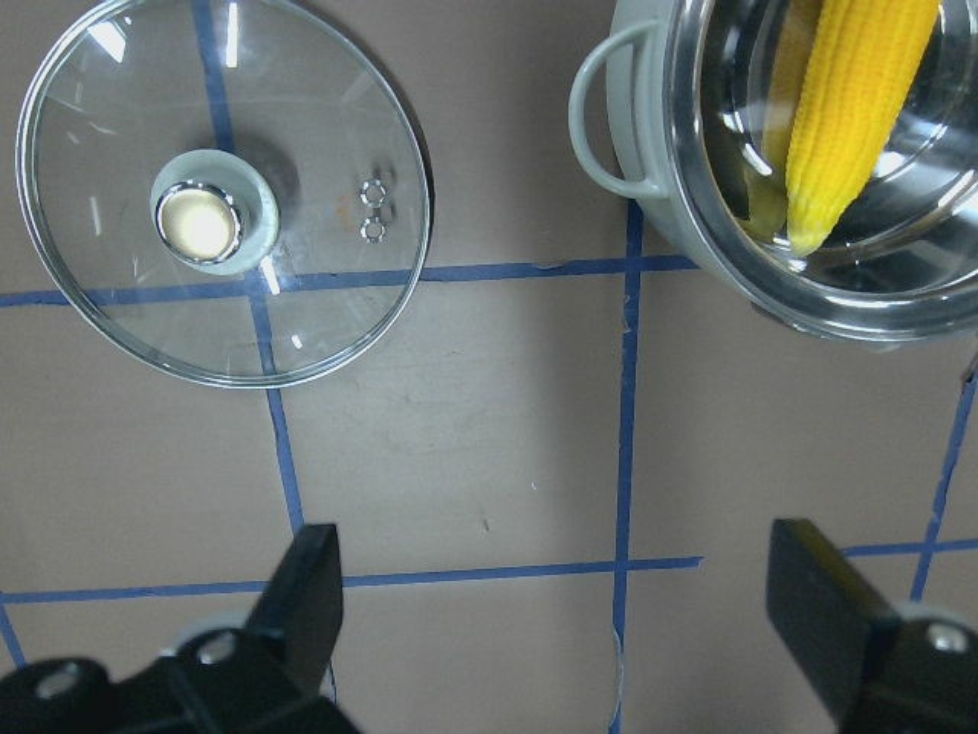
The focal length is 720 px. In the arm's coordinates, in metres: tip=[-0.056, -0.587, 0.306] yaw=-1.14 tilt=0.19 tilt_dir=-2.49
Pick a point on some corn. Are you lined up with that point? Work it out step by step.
Corn: pixel (871, 42)
Spot straight below the gripper: (508, 237)
Gap right in the picture ≈ 0.169 m
Gap up in the picture ≈ 0.105 m
Picture right, in the arm's axes = (cos(yaw), sin(yaw)) = (cos(-1.14), sin(-1.14)) = (0.418, -0.909)
Picture up, in the arm's axes = (-sin(yaw), cos(yaw)) = (0.909, 0.418)
Move = gap right · picture right + gap up · picture up = 0.169 · (0.418, -0.909) + 0.105 · (0.909, 0.418) = (0.166, -0.110) m
Target = tip + move = (-0.056, -0.587) + (0.166, -0.110) = (0.110, -0.697) m
Distance to move = √(0.166² + (-0.110)²) = 0.199 m
Lined up (within 0.02 m)? 0.199 ≥ 0.02, so no
